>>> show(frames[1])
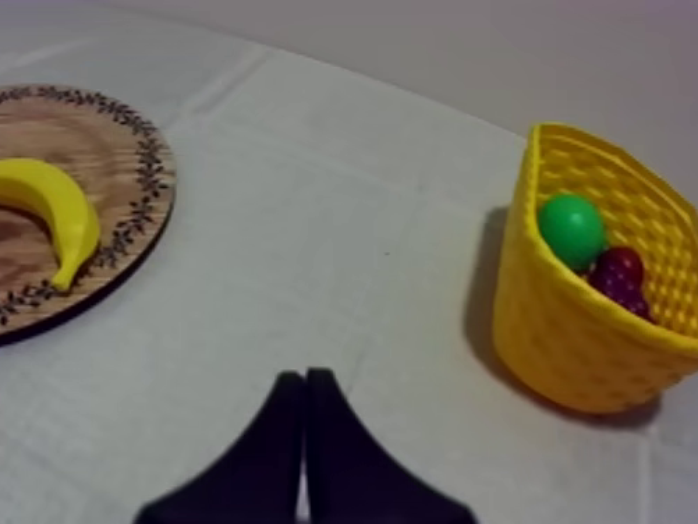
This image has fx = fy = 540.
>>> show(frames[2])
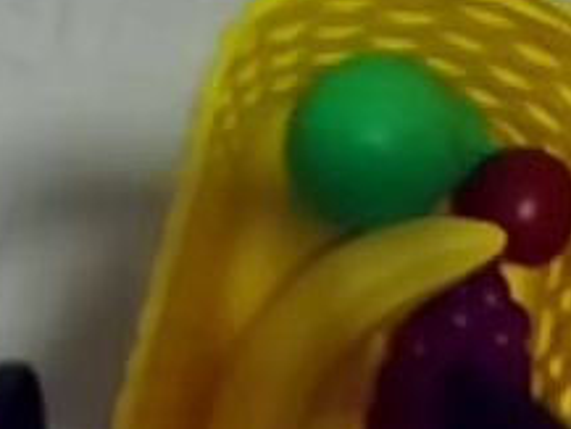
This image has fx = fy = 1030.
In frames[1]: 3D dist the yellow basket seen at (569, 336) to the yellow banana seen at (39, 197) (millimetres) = 346
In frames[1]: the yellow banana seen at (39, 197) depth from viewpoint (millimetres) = 317
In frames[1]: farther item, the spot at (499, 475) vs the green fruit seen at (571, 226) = green fruit seen at (571, 226)
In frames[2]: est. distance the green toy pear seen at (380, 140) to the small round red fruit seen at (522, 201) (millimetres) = 61
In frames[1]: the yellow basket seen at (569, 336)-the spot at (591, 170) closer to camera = yellow basket seen at (569, 336)
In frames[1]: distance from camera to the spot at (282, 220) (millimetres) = 400
